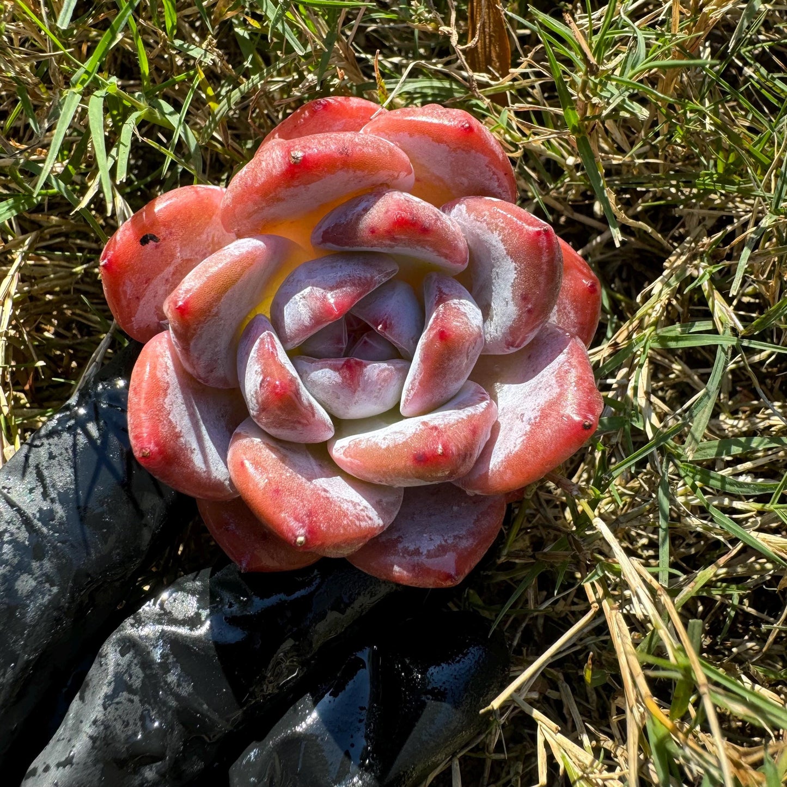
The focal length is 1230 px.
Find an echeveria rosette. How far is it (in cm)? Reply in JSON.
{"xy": [357, 341], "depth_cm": 18.4}
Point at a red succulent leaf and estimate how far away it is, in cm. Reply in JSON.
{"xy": [309, 178], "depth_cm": 17.1}
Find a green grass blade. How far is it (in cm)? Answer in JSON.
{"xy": [100, 144], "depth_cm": 18.9}
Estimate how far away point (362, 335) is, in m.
0.184
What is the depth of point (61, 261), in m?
0.241
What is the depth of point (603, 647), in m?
0.228
